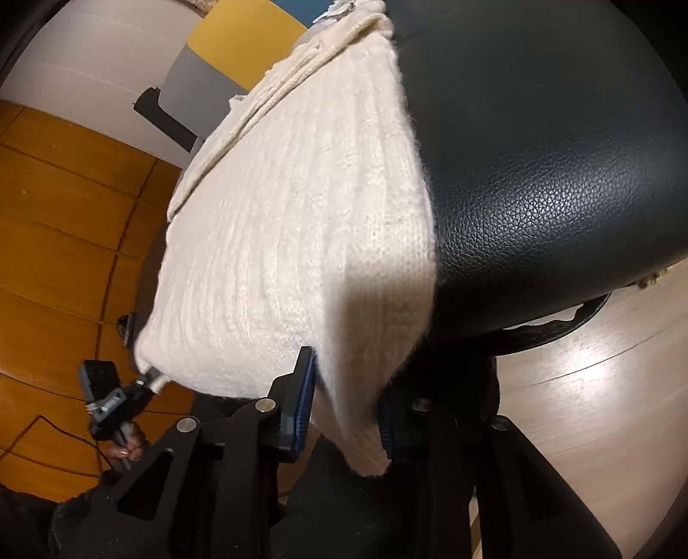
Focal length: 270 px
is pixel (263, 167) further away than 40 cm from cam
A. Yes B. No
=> B
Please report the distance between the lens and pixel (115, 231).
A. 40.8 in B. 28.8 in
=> A
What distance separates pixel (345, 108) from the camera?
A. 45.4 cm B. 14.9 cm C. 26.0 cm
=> B
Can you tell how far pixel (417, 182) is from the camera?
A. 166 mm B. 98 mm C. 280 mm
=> B
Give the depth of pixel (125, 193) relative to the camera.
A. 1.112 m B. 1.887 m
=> A
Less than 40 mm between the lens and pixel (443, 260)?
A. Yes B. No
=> B
